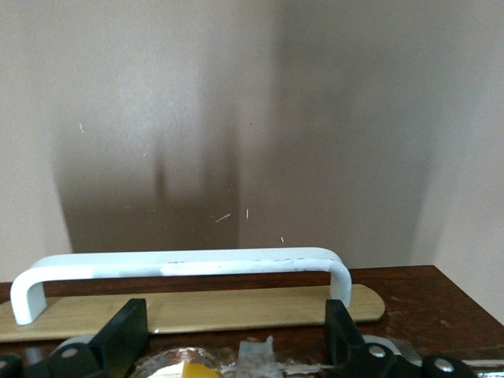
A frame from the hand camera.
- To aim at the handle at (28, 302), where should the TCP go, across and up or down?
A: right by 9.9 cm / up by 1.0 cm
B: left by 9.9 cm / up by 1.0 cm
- B
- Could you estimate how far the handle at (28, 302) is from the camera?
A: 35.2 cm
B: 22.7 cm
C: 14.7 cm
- C
